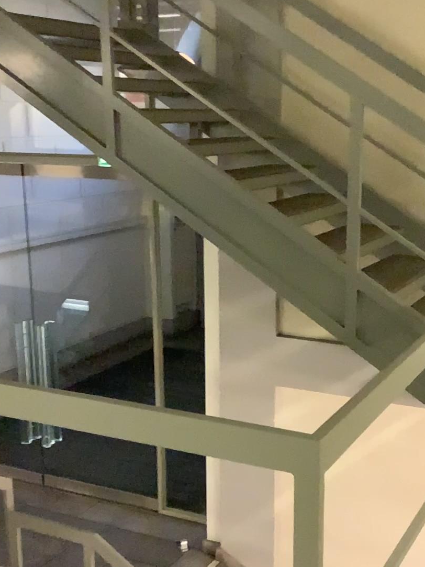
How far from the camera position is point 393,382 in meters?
1.99

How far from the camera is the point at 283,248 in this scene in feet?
12.9

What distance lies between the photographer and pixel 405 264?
14.4ft

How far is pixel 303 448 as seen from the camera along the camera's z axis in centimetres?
161

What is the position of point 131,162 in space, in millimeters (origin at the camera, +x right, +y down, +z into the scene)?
(-406, -605, 4204)

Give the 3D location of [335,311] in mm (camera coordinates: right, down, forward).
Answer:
(573, 131, 3869)

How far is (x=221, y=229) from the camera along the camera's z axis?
4072mm

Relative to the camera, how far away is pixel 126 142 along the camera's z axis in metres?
4.18

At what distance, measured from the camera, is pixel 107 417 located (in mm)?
1822

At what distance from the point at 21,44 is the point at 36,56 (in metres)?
0.13

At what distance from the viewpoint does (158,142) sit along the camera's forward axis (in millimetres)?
4165

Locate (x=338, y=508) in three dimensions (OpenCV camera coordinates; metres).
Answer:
(0.37, 0.66, 2.42)

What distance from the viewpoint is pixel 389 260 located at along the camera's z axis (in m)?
4.46
